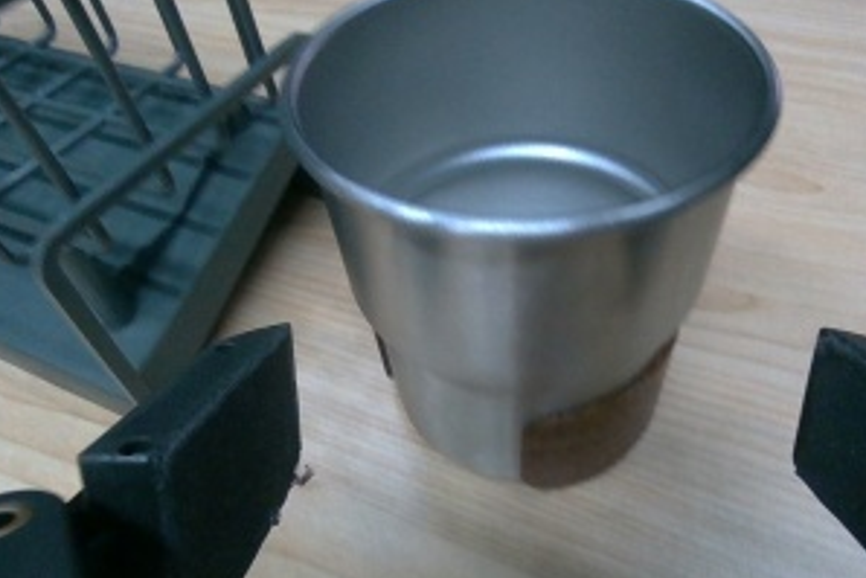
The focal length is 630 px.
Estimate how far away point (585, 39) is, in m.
0.126
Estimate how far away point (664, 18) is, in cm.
11.5
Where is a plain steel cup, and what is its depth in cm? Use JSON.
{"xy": [530, 123], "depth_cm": 14.0}
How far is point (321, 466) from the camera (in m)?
0.150
